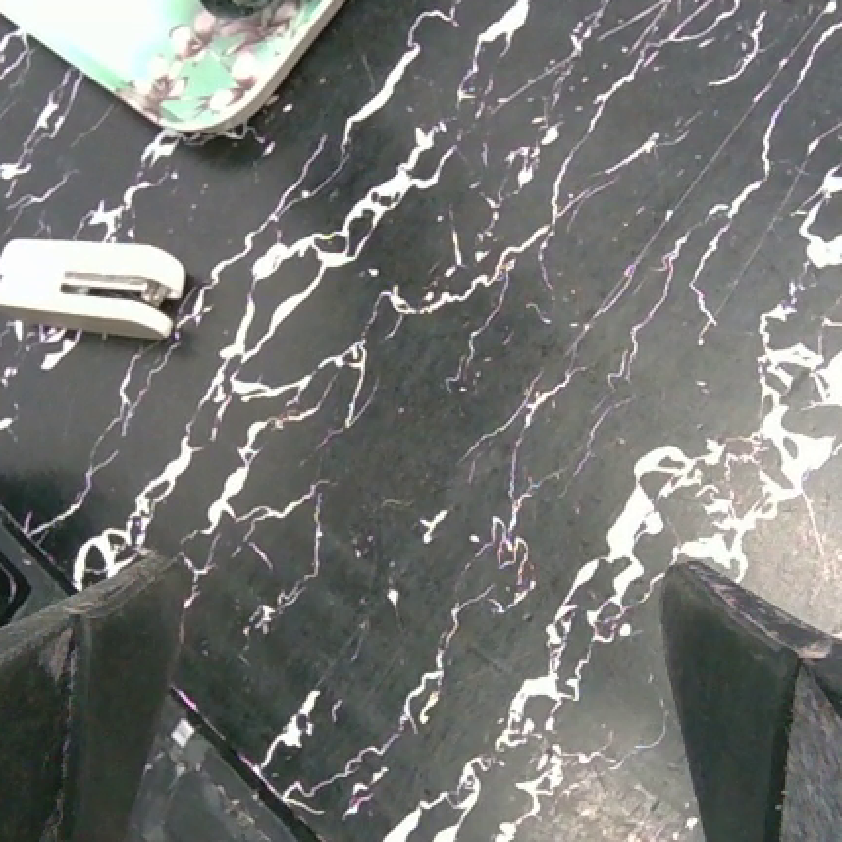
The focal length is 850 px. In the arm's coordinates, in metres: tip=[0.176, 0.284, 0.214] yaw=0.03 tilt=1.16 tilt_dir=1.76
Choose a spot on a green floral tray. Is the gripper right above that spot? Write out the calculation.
Green floral tray: pixel (193, 65)
Spot straight below the gripper: (606, 646)
Gap right in the picture ≈ -0.204 m
Gap up in the picture ≈ 0.312 m
Picture right, in the arm's axes = (cos(yaw), sin(yaw)) = (cos(0.03), sin(0.03)) = (1.000, 0.030)
Picture up, in the arm's axes = (-sin(yaw), cos(yaw)) = (-0.030, 1.000)
Move = gap right × picture right + gap up × picture up = -0.204 × (1.000, 0.030) + 0.312 × (-0.030, 1.000) = (-0.213, 0.306) m
New position = tip + move = (0.176, 0.284) + (-0.213, 0.306) = (-0.037, 0.590) m
Length of the move = √((-0.213)² + 0.306²) = 0.373 m
Lined up (within 0.02 m)? 0.373 ≥ 0.02, so no
